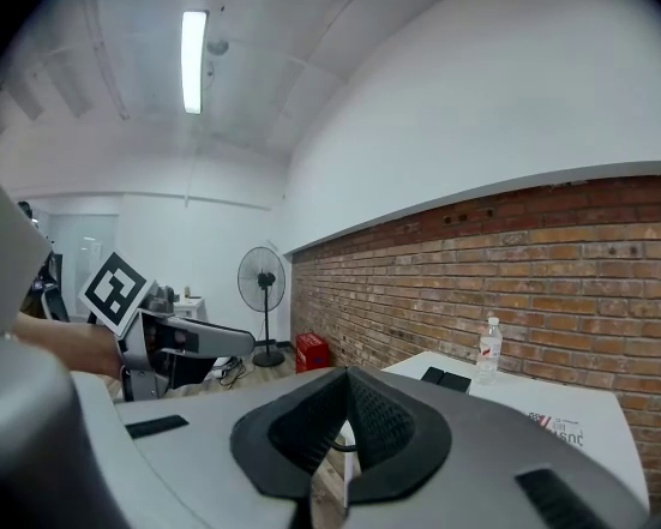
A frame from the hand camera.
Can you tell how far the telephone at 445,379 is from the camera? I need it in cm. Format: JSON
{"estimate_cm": 35.2}
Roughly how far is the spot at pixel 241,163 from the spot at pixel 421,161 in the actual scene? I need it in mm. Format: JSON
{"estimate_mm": 2930}
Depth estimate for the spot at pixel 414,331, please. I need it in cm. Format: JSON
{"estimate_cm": 84.2}
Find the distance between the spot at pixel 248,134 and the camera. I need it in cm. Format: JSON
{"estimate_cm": 251.2}
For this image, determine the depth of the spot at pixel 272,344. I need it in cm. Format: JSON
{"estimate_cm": 265.8}
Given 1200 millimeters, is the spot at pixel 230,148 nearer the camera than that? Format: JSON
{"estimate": false}
